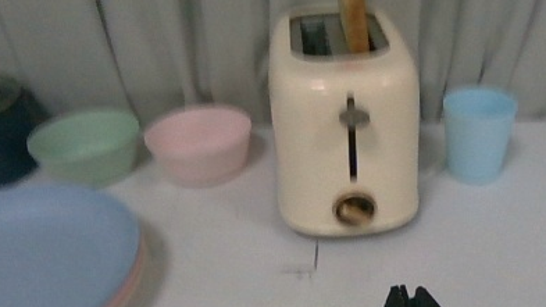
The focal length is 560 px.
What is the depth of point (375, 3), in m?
0.595
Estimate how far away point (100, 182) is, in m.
0.603
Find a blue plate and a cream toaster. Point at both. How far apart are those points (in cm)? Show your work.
Blue plate: at (9, 274), depth ~ 47.5 cm
Cream toaster: at (345, 107), depth ~ 44.2 cm
Gap across the image ~ 32.3 cm
Depth gap = 47.5 - 44.2 = 3.3 cm
Total distance = sqrt(gap across the image**2 + depth gap**2) = sqrt(32.3**2 + 3.3**2) = 32.5 cm
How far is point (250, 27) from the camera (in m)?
0.618
